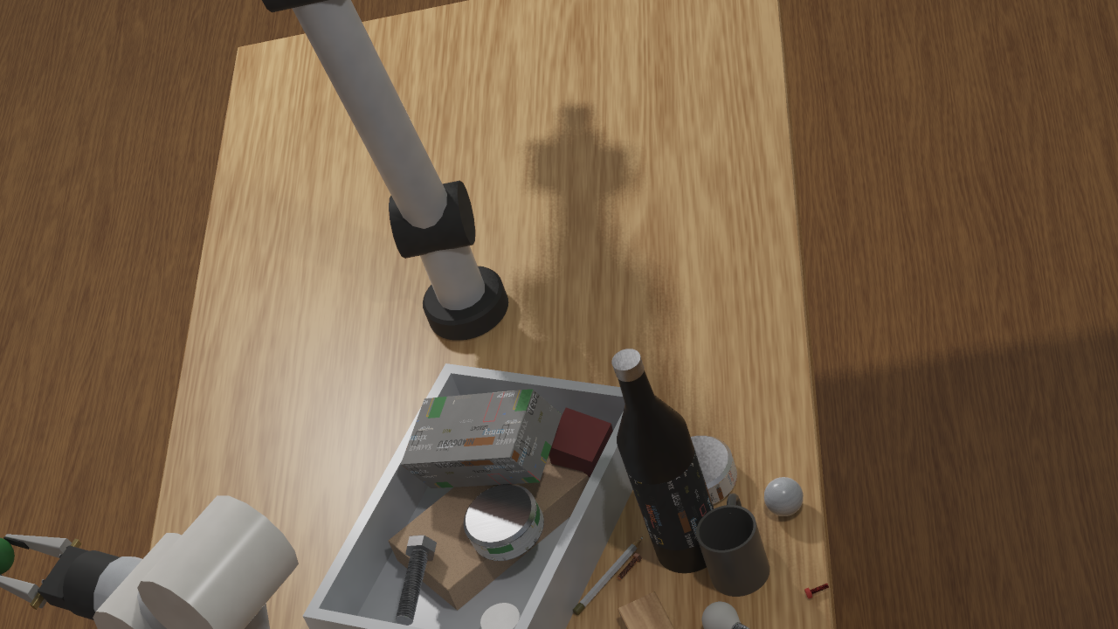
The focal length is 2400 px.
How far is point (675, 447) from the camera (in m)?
2.492
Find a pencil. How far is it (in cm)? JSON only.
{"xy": [606, 577], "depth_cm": 263.1}
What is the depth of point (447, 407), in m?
2.717
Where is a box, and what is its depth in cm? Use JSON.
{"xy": [481, 439], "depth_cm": 265.1}
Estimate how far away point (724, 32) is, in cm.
327.1
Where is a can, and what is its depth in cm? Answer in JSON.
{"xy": [503, 521], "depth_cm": 263.2}
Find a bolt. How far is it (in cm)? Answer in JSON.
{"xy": [631, 564], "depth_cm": 263.7}
